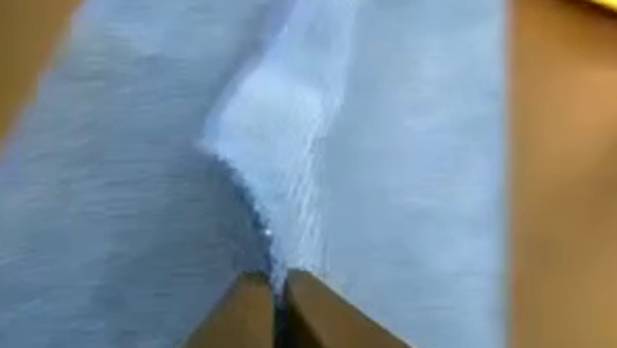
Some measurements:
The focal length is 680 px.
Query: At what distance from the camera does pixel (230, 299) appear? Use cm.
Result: 9.1 cm.
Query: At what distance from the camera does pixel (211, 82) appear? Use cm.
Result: 20.8 cm.
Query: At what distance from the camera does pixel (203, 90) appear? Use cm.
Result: 20.5 cm.
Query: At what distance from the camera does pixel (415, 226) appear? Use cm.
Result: 20.6 cm.
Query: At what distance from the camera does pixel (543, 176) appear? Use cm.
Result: 25.8 cm.
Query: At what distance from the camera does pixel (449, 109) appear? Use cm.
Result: 24.1 cm.
